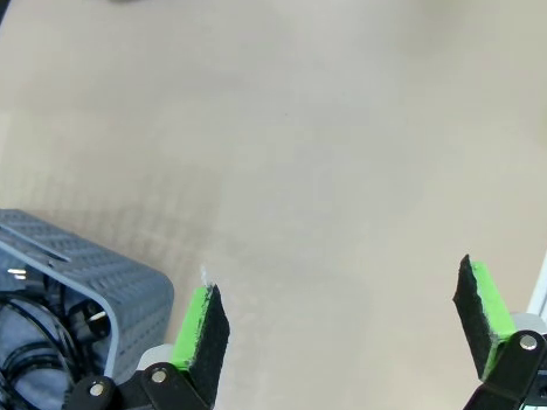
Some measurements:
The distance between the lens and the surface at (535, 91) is 316 mm.
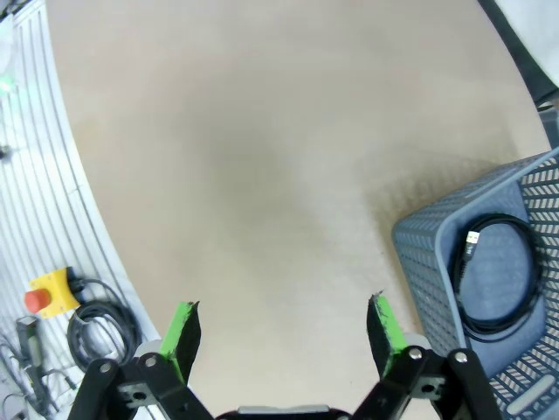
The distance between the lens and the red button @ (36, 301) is 387 mm.
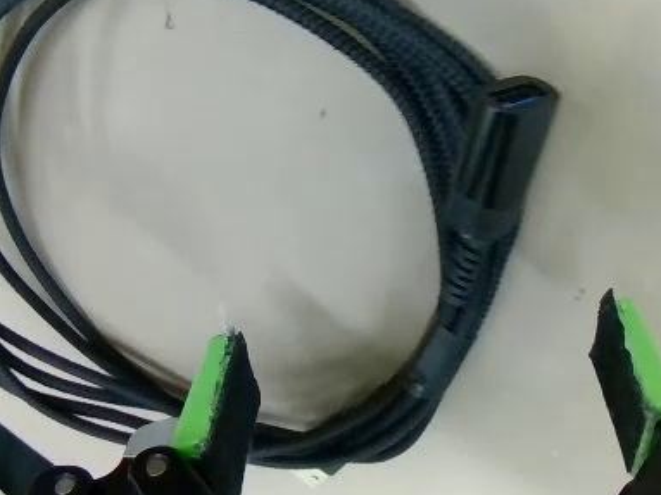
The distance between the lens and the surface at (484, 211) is 120 mm.
